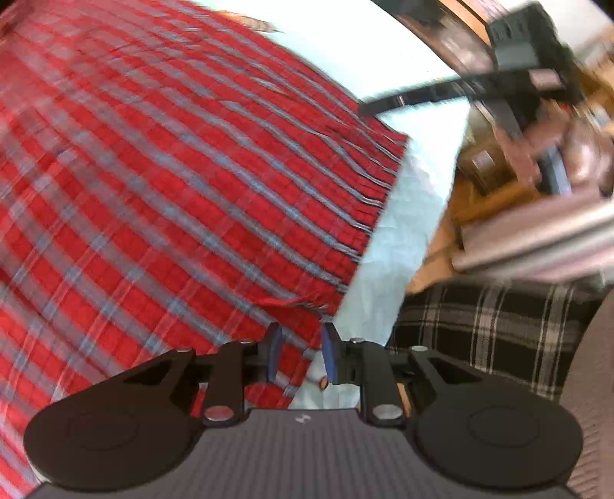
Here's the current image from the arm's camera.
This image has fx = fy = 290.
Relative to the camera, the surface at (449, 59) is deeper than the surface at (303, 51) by 617 mm.
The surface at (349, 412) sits 60 mm from the camera.
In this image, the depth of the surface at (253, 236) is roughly 185 mm.
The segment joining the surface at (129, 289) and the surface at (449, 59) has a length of 1368 mm.
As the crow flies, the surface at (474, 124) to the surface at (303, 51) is 1259 mm.
